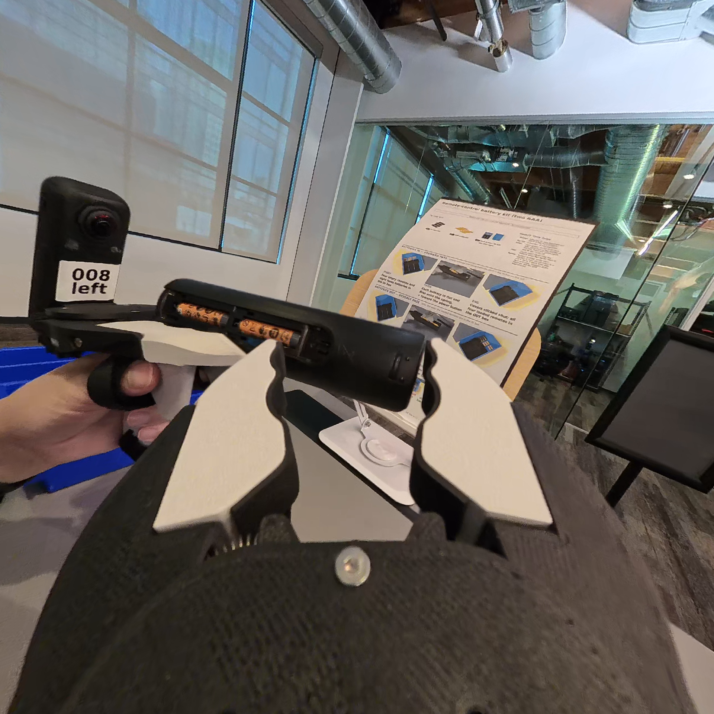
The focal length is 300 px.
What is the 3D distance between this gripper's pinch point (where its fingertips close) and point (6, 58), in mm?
3027

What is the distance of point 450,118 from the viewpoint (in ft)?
8.571

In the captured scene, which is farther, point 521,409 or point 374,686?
point 521,409

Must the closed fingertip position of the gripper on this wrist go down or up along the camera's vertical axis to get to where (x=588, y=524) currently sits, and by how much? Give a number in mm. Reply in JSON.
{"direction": "down", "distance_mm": 40}

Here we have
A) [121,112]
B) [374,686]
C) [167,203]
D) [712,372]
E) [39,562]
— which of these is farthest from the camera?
[167,203]

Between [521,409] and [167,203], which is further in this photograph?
[167,203]

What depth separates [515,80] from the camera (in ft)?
7.545

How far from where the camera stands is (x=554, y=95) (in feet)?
7.104

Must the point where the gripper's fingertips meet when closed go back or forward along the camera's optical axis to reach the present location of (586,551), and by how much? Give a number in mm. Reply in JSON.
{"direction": "back", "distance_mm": 90}

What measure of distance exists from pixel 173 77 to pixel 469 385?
335.5 cm

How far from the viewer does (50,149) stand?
1946 mm

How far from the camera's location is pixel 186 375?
17.6cm

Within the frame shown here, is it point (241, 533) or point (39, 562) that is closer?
point (241, 533)

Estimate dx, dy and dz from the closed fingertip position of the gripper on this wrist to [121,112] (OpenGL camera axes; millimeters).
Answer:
(-1673, 1729, -1981)

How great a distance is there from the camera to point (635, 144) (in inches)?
113.09

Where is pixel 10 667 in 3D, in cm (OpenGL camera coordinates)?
(-26.0, -23.3, -22.5)

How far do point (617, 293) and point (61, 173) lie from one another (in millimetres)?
6646

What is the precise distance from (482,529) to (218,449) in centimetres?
6.4

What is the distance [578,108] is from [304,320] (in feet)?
9.930

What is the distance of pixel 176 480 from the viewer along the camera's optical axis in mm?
68

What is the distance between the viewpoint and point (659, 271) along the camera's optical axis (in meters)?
4.058

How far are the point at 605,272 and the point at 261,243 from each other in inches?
206.01

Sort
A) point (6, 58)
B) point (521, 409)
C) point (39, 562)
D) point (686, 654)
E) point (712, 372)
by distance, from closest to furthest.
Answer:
point (521, 409), point (39, 562), point (686, 654), point (712, 372), point (6, 58)

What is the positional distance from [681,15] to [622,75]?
30.5cm

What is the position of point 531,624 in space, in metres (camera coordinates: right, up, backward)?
(0.025, -0.039, -0.044)

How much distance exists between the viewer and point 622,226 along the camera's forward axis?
4597 mm

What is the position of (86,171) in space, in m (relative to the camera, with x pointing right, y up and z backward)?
(-1.905, 1.301, -2.106)
